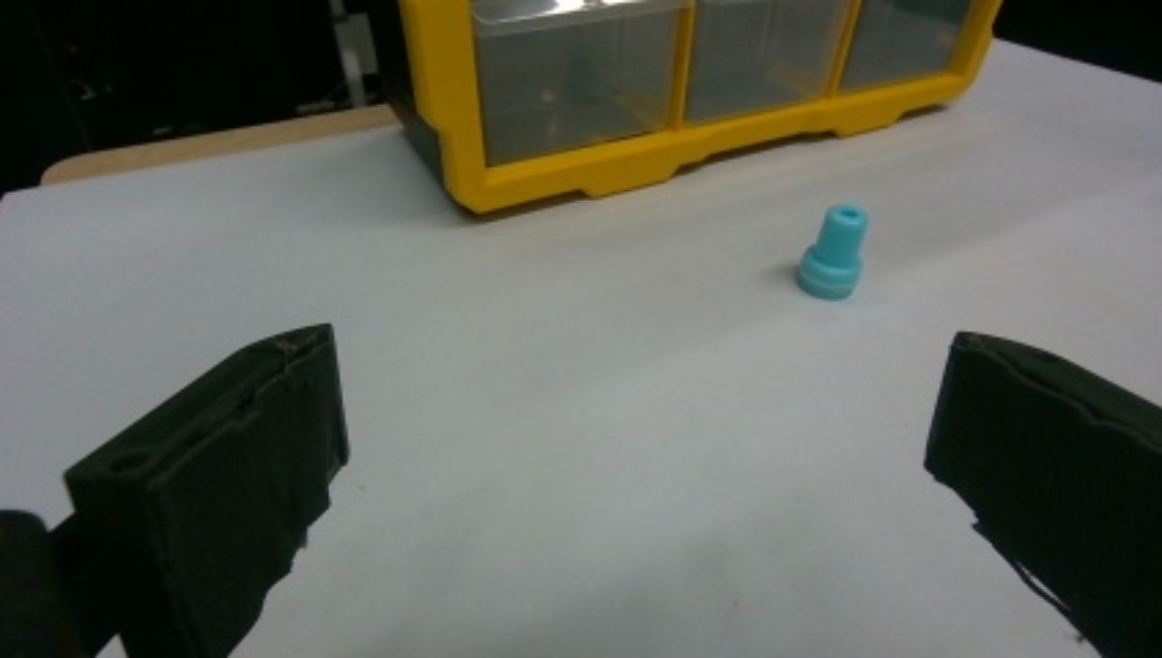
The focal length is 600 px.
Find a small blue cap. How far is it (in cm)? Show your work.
Pixel: (829, 267)
Edge pixels: (816, 296), (861, 208)
Size in pixels = sqrt((861 - 816)**2 + (296 - 208)**2) = 99 px
Real size ~ 4.2 cm
Depth = focal length * real size / size in pixels = 600 * 4.2 / 99 = 25.5 cm
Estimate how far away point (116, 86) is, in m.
1.483
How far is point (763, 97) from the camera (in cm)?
36.3
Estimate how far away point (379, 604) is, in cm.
16.3
